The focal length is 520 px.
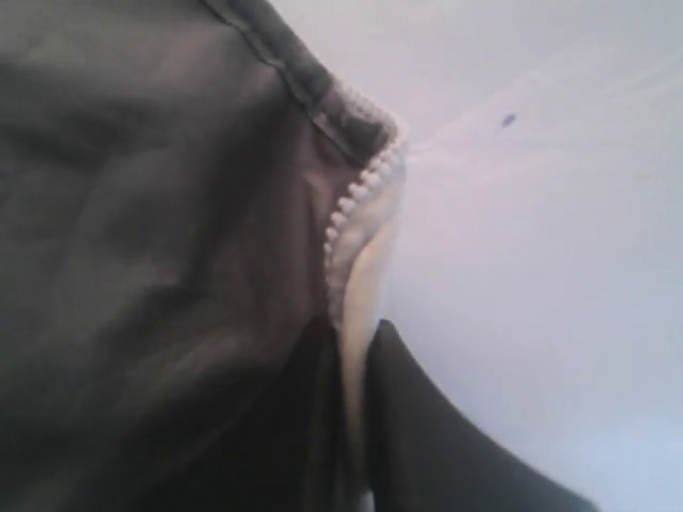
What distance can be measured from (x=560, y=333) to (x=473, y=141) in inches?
5.90

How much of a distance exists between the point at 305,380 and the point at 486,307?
1.058 feet

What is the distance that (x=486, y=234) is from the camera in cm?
36.8

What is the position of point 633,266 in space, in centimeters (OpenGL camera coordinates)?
(18.5, -2.1, -33.5)

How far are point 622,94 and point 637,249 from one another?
0.316 feet

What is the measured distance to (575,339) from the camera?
0.37m

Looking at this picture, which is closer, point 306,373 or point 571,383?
point 306,373

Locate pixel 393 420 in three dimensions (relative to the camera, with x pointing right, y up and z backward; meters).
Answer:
(0.008, -0.028, -0.078)

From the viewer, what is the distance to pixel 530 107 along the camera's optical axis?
32.6 cm

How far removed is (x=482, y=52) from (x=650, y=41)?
0.293 feet

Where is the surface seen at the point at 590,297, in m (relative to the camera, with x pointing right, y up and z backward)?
(0.167, -0.043, -0.354)

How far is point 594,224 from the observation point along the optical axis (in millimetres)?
335

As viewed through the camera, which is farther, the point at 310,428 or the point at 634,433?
the point at 634,433

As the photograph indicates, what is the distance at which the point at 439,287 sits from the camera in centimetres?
39.9

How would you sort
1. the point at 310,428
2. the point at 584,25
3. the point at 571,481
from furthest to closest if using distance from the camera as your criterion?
the point at 571,481 → the point at 584,25 → the point at 310,428

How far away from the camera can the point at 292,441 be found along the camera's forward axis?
0.07m

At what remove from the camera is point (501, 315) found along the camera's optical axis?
0.39 meters

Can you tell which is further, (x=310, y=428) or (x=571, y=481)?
(x=571, y=481)

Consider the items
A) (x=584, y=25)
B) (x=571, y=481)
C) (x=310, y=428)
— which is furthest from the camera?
(x=571, y=481)

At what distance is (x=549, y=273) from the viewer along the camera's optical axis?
360mm

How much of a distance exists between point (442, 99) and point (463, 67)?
2.4cm

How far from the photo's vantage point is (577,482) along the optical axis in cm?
41.6

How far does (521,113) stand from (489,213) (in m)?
0.07
